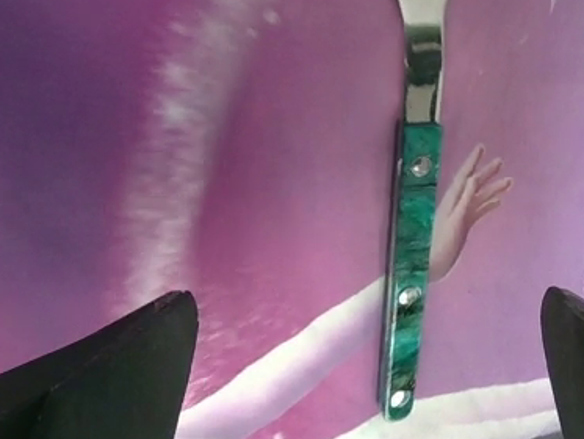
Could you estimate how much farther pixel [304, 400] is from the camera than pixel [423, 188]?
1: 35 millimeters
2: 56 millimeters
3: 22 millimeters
1: 35 millimeters

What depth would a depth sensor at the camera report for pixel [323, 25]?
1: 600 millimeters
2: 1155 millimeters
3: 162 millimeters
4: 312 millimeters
3: 162 millimeters

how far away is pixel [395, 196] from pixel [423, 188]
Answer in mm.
9 millimeters

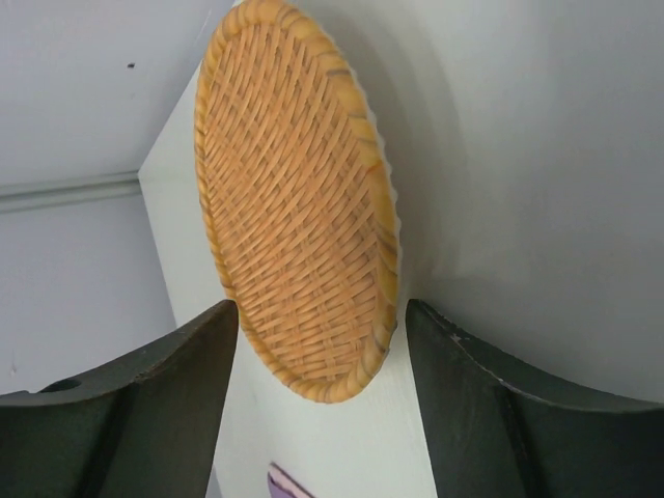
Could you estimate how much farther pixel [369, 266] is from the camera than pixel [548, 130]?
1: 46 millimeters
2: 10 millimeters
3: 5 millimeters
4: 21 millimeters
1: 46 millimeters

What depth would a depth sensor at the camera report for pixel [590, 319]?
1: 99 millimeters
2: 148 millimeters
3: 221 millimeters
1: 99 millimeters

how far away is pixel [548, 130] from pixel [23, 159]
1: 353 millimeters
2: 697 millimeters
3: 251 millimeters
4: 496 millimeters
4: 496 millimeters

